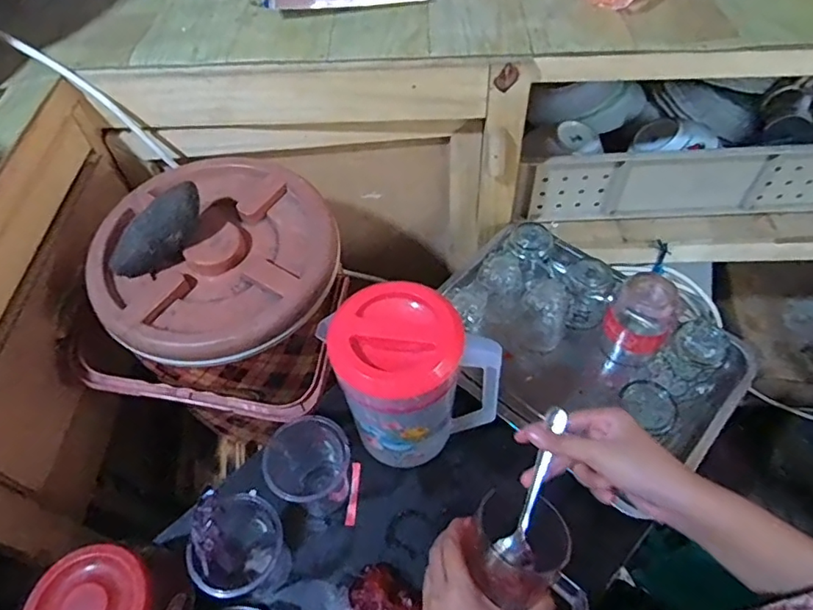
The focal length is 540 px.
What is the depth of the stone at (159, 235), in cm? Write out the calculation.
Endpoints: (114, 273), (197, 190)
Physical size ≈ 12.8 cm
Size in pixels = √((197 − 114)² + (273 − 190)²) = 117 px
Distance from the camera = focal length × physical size / size in pixels = 540 × 12.8 / 117 = 59.1 cm
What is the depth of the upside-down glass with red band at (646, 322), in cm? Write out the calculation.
Endpoints: (663, 276), (608, 373)
Physical size ≈ 14.3 cm
Size in pixels = √((663 − 608)² + (373 − 276)²) = 112 px
Distance from the camera = focal length × physical size / size in pixels = 540 × 14.3 / 112 = 68.9 cm
